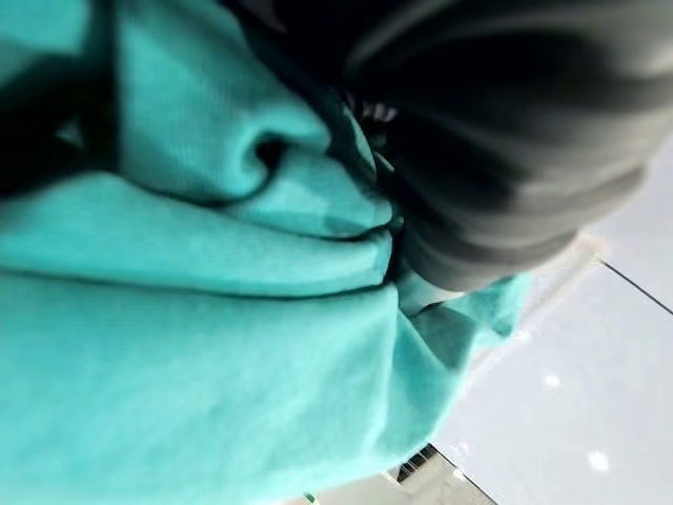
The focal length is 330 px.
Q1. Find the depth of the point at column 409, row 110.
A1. About 3 in.

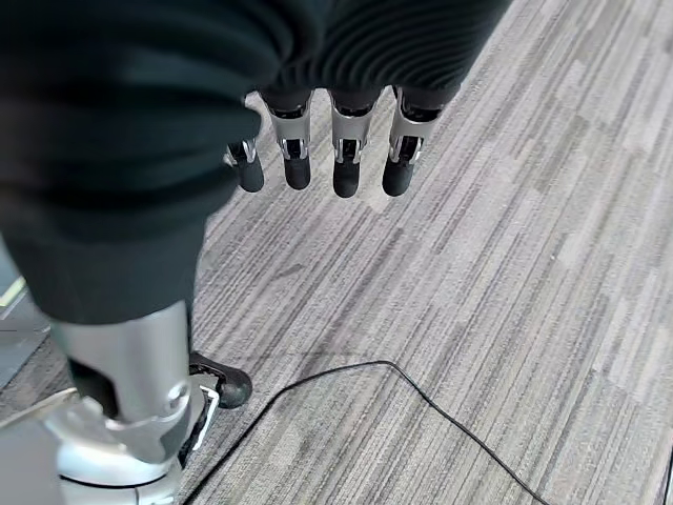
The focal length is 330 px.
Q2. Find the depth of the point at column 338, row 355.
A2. About 22 in.

